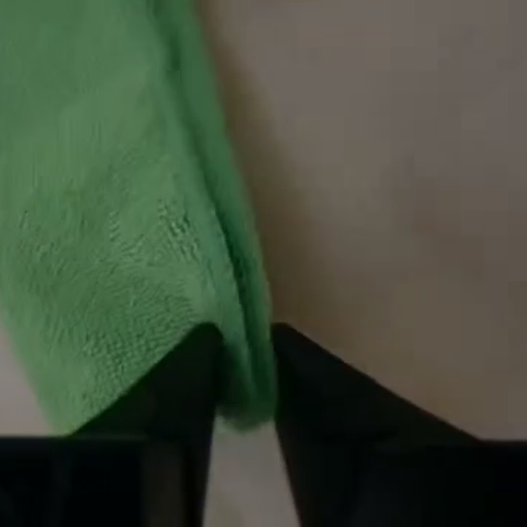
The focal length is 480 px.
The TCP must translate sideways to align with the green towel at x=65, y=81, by 2 inches to the left.
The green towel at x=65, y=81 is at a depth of 6 inches.
